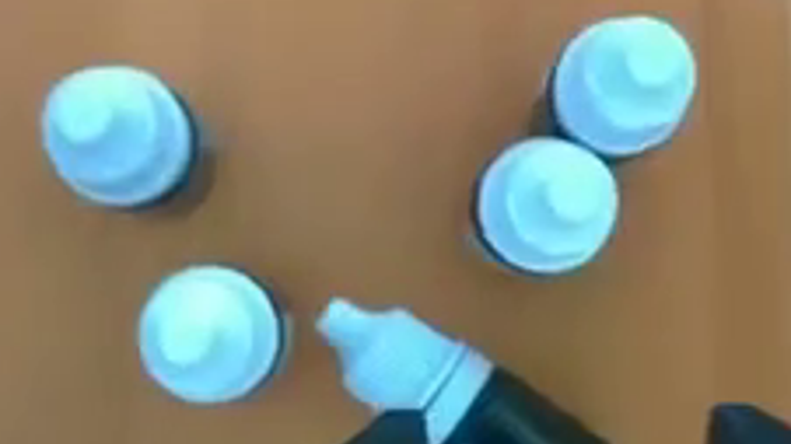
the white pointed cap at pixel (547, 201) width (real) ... 0.7 inches
